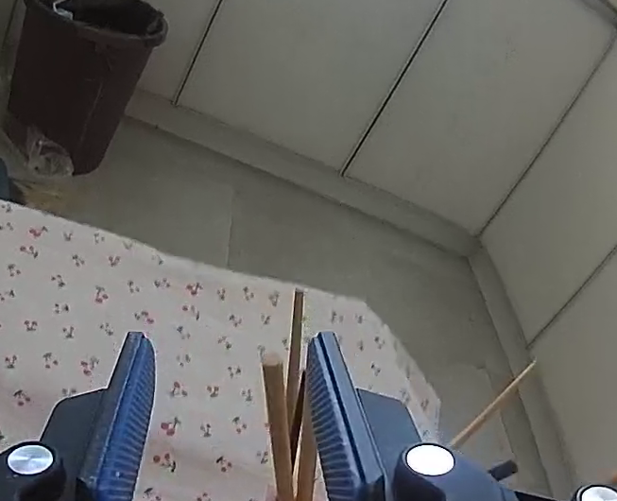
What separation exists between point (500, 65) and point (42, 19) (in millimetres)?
905

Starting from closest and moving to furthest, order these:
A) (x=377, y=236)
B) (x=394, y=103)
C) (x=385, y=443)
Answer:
(x=385, y=443), (x=394, y=103), (x=377, y=236)

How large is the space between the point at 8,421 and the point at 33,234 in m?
0.192

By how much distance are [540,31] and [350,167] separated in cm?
52.7

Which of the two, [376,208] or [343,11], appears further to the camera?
[376,208]

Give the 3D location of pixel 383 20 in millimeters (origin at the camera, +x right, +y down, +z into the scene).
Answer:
(156, -450, 1089)

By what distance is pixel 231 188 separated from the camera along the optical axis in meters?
1.218

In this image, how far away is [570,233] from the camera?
3.701 ft

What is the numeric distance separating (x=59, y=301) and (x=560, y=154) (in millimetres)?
1132

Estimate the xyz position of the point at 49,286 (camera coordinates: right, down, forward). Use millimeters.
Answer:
(-210, 32, 443)

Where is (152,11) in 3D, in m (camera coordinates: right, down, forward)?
(-0.277, -0.433, 0.971)

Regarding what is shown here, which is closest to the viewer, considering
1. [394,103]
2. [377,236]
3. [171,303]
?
[171,303]

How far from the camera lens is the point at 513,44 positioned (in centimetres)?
113.2

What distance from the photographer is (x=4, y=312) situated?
1.314 feet

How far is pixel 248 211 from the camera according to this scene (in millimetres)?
1180

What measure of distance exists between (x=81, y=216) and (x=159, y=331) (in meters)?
0.528

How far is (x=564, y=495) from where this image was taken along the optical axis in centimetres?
91.7

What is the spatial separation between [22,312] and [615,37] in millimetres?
1273

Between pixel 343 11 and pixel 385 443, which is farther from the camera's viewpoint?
pixel 343 11

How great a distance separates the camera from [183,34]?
1080 millimetres

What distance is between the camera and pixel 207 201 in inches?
44.58

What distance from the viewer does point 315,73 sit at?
115.4 cm

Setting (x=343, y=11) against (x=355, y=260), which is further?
(x=355, y=260)
